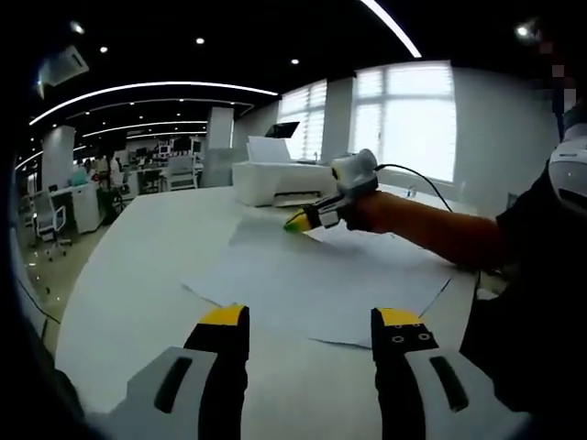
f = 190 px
The picture puts the white printer located at (279, 181) at a depth of 2.1 feet.
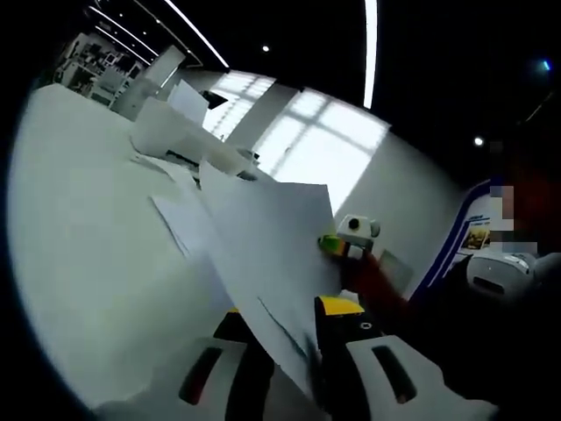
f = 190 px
The picture puts the printer located at (180, 136) at a depth of 1.3 feet.
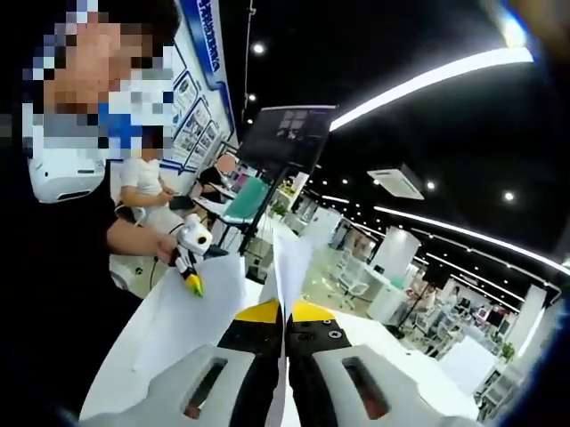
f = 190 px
The picture puts point (175, 302) at a depth of 1.2 feet.
